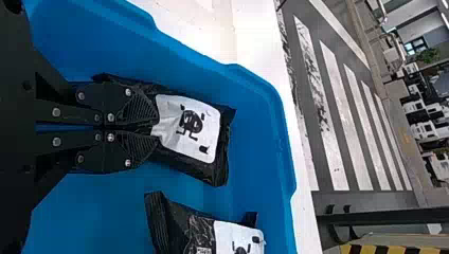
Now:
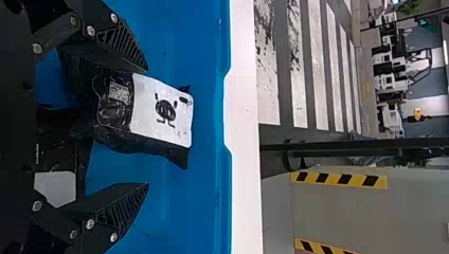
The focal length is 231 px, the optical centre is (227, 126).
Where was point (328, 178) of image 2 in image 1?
[389, 251]
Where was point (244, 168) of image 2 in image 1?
out of view
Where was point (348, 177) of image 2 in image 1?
[416, 250]
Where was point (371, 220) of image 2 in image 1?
out of view
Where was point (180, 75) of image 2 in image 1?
[244, 199]
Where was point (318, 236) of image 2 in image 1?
out of view
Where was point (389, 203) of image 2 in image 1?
out of view
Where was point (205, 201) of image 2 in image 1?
out of view
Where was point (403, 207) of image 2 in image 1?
out of view
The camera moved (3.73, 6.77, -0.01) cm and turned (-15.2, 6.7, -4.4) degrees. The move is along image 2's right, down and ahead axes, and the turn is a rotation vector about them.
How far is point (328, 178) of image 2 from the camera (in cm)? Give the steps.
In image 1: (389, 251)
Lens distortion: small
With the camera's turn undone = (389, 251) rotated by (15.2, -6.7, 4.4) degrees = (332, 184)
Shift in y = 184 - 178 = 6 px, too small to triangulate
Estimated depth ≈ 195.3 cm
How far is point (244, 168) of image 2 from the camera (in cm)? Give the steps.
In image 1: out of view, so can't triangulate
Estimated depth ≈ 38.0 cm
